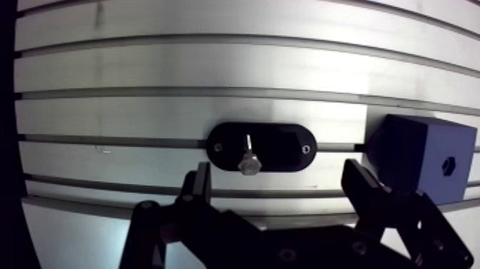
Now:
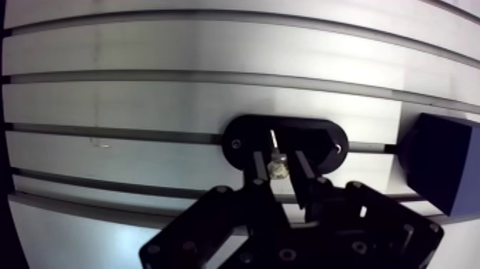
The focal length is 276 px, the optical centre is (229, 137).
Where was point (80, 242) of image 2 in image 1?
[87, 238]
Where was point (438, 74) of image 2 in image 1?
[403, 78]
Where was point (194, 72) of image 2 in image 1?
[182, 87]
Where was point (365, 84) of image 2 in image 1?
[332, 91]
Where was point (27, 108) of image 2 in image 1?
[37, 121]
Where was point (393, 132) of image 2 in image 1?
[360, 133]
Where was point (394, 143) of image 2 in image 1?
[362, 142]
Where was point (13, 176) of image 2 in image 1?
[26, 181]
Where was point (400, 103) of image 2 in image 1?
[365, 106]
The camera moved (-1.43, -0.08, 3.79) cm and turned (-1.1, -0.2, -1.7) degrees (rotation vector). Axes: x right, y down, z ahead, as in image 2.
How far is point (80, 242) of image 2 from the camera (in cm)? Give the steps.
Match in image 1: (87, 238)
Lens distortion: too large to triangulate
Estimated depth ≈ 23.5 cm
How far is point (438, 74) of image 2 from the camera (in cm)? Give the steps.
Match in image 1: (403, 78)
Lens distortion: too large to triangulate
Estimated depth ≈ 20.4 cm
